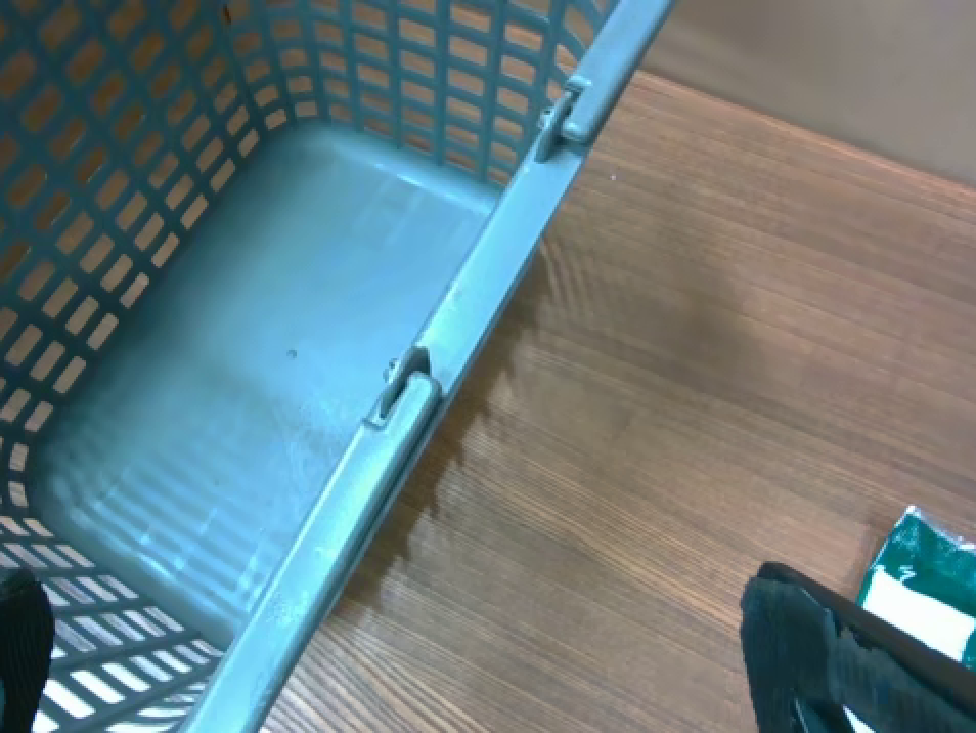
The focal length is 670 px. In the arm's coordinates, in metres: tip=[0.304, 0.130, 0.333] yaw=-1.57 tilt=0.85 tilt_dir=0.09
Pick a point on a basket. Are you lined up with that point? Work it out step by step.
Basket: pixel (144, 226)
Where the gripper would land, going straight down: (453, 633)
Gap right in the picture ~ -0.202 m
Gap up in the picture ~ 0.254 m
Picture right, in the arm's axes = (cos(yaw), sin(yaw)) = (cos(-1.57), sin(-1.57)) = (0.001, -1.000)
Picture up, in the arm's axes = (-sin(yaw), cos(yaw)) = (1.000, 0.001)
Move = gap right * picture right + gap up * picture up = -0.202 * (0.001, -1.000) + 0.254 * (1.000, 0.001) = (0.254, 0.202) m
New position = tip + move = (0.304, 0.130) + (0.254, 0.202) = (0.558, 0.332) m
Length of the move = sqrt(0.254**2 + 0.202**2) = 0.325 m
Lined up (within 0.02 m)? 0.325 >= 0.02, so no
